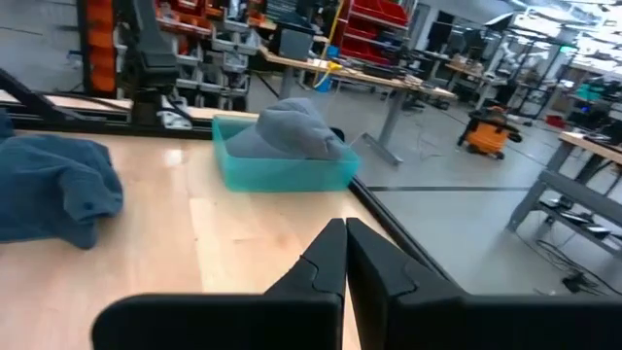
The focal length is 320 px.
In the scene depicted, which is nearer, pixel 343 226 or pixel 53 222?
pixel 343 226

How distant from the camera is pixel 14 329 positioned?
264 mm

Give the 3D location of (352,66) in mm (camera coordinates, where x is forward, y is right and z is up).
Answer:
(2628, 337, 928)

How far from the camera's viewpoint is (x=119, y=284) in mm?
323

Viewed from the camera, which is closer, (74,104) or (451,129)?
(74,104)

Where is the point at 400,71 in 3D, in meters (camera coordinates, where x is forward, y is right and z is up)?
(2.940, 0.834, 0.994)

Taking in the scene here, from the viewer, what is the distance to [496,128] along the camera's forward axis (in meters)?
3.952

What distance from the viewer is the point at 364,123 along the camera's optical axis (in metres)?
3.955

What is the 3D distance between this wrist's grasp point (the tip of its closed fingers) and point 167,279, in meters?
0.305

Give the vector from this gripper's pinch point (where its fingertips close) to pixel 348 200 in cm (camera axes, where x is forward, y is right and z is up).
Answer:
(47.6, 5.7, -2.6)

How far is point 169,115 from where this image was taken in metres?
0.658

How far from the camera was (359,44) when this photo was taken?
15.872 ft

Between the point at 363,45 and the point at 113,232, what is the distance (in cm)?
506.1

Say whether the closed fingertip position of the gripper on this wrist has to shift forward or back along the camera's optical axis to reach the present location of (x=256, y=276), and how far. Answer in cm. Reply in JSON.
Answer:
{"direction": "forward", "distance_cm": 26.9}

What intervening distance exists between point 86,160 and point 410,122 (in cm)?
458.1

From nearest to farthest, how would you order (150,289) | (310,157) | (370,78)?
(150,289) < (310,157) < (370,78)

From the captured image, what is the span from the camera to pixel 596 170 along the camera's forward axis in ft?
7.807

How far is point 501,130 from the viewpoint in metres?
3.939

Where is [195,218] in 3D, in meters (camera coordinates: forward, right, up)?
(0.441, -0.164, -0.058)

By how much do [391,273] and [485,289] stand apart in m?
2.097

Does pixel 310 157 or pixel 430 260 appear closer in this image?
pixel 430 260

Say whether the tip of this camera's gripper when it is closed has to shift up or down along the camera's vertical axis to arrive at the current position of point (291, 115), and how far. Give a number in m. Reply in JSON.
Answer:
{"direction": "up", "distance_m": 0.123}

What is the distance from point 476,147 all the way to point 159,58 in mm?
4297

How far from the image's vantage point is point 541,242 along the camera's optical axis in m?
2.409

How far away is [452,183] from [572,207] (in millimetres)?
933

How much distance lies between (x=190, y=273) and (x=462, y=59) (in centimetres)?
585.8

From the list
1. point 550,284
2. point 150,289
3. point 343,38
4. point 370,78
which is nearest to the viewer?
point 150,289
